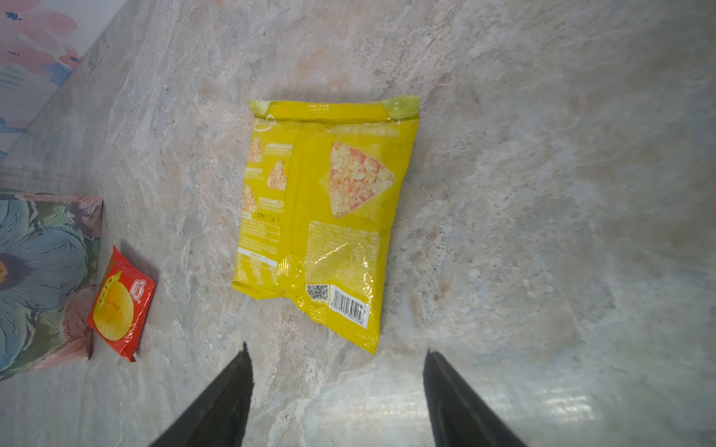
what depth is the yellow bag at (325, 216) at
[1] 0.35 m
[2] 0.16 m
[3] 0.77 m
[4] 1.67 m
Answer: [2] 0.16 m
Of the spot at pixel (631, 102) and the red packet at (120, 306), which one is farther from the camera?
[1] the spot at pixel (631, 102)
[2] the red packet at (120, 306)
Answer: [2] the red packet at (120, 306)
Is the spot at pixel (82, 331) more in the foreground than the spot at pixel (325, 362)?
[1] No
[2] Yes
Answer: [1] No
Work out how far the red packet at (120, 306) is from the spot at pixel (499, 123).
[1] 0.67 m
[2] 0.39 m
Answer: [2] 0.39 m
What is the Euclidean distance between the yellow bag at (325, 216) and the spot at pixel (631, 102)?
[1] 0.30 m
[2] 0.16 m
Answer: [2] 0.16 m
What's the spatial distance between the spot at pixel (242, 20) and the spot at pixel (191, 340)?
[1] 0.05 m
[2] 0.17 m
[3] 0.30 m
[4] 0.10 m
Answer: [3] 0.30 m
